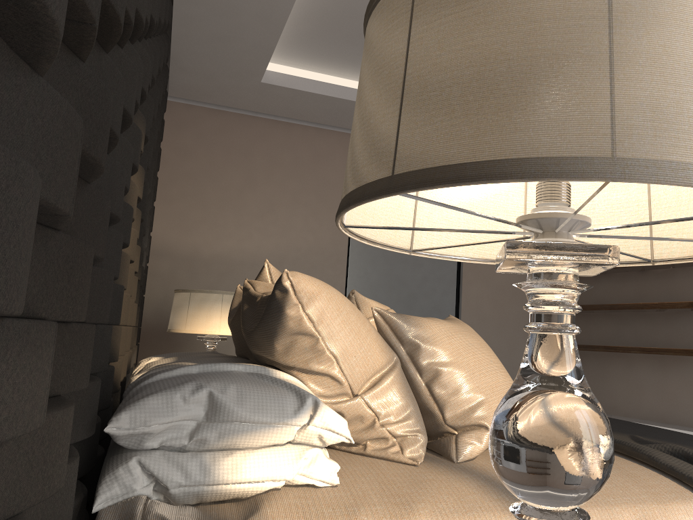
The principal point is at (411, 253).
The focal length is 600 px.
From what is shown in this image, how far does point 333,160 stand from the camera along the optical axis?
464 cm

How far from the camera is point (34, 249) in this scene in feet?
2.00

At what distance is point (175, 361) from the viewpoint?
191 cm

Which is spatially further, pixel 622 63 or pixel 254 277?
pixel 254 277

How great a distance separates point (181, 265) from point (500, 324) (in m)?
2.57

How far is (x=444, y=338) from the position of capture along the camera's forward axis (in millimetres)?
1614

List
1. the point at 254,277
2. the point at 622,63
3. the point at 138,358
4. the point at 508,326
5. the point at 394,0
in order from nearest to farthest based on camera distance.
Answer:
1. the point at 622,63
2. the point at 394,0
3. the point at 138,358
4. the point at 254,277
5. the point at 508,326

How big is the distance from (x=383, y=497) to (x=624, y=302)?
4089 millimetres

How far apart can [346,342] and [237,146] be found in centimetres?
331

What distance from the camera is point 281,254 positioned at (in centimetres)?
440

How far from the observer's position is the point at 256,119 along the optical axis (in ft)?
14.6

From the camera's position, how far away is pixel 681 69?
43cm

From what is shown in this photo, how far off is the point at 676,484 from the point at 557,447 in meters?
1.13

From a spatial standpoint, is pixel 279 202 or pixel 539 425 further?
pixel 279 202

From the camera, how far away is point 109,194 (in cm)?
106

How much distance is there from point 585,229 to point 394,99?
261 mm

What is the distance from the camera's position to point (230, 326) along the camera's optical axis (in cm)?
210

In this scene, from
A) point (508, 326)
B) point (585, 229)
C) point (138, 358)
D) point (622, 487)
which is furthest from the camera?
point (508, 326)

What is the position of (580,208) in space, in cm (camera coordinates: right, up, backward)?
(14, 4, -51)

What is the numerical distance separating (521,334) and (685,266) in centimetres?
142

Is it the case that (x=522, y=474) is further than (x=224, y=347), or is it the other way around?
(x=224, y=347)

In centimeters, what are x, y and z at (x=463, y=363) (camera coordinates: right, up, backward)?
(14, -29, -159)

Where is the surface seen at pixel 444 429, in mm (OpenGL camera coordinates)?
(84, -449, -1524)
